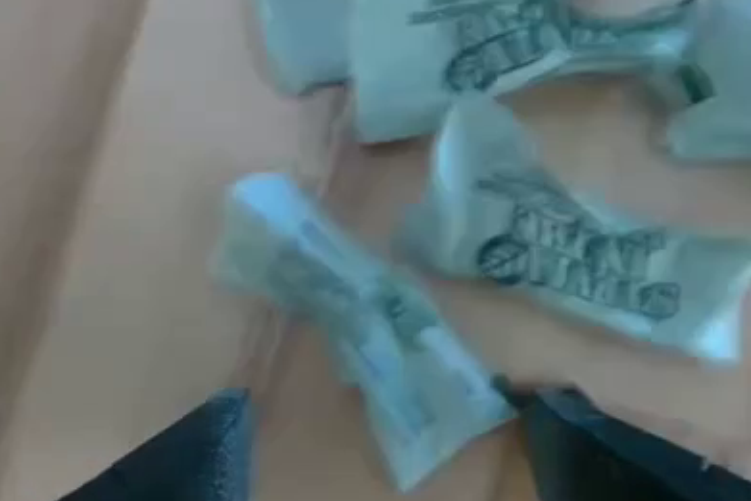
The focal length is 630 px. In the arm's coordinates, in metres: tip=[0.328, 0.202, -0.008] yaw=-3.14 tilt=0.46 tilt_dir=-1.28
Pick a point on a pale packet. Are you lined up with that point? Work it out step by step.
Pale packet: pixel (458, 35)
Going straight down, the gripper lands at: (399, 410)
Offset right in the picture ~ 0.010 m
Offset up in the picture ~ 0.063 m
Picture right, in the arm's axes = (cos(yaw), sin(yaw)) = (cos(-3.14), sin(-3.14)) = (-1.000, -0.002)
Picture up, in the arm's axes = (-sin(yaw), cos(yaw)) = (0.002, -1.000)
Move = offset right * picture right + offset up * picture up = 0.010 * (-1.000, -0.002) + 0.063 * (0.002, -1.000) = (-0.010, -0.063) m
Target = tip + move = (0.328, 0.202) + (-0.010, -0.063) = (0.318, 0.139) m
Length of the move = sqrt((-0.010)**2 + (-0.063)**2) = 0.064 m
Lined up (within 0.02 m)? 0.064 >= 0.02, so no
